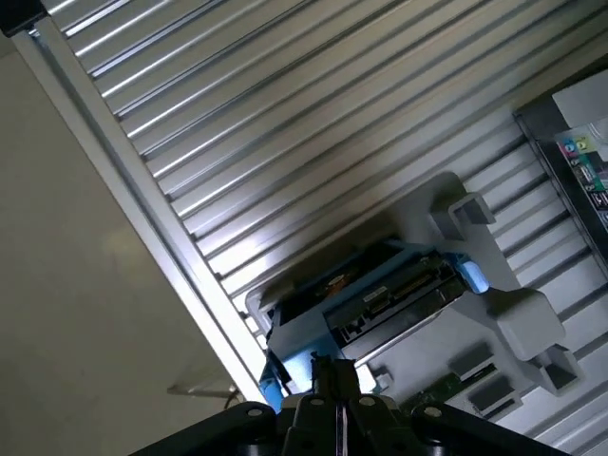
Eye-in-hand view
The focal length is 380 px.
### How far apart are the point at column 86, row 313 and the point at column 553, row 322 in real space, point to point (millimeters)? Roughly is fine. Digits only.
1263

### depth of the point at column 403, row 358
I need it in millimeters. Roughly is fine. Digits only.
323

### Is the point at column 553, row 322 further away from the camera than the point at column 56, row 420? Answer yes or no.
No.

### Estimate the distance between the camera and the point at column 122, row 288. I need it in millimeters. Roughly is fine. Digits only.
1148

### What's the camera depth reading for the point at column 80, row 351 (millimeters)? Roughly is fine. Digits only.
1148

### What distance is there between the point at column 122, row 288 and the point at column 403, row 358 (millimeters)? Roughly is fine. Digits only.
1050

